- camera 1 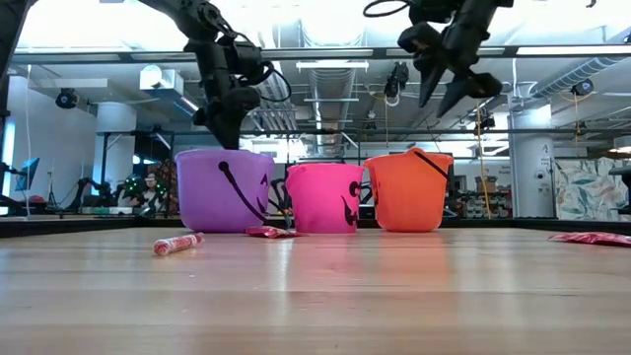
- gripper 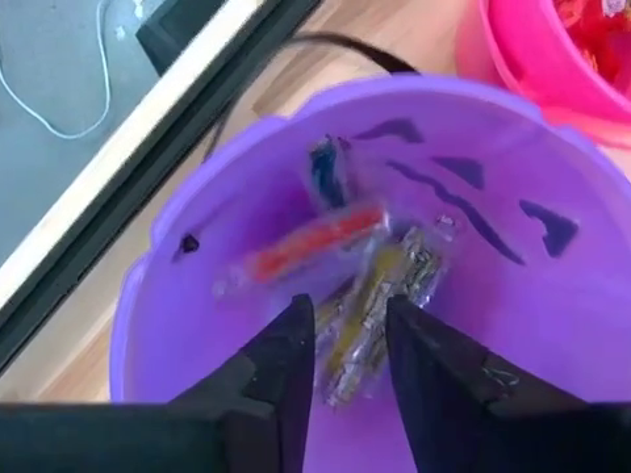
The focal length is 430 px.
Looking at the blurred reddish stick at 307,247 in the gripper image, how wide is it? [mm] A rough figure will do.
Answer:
17
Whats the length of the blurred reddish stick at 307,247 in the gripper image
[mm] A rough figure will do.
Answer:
83
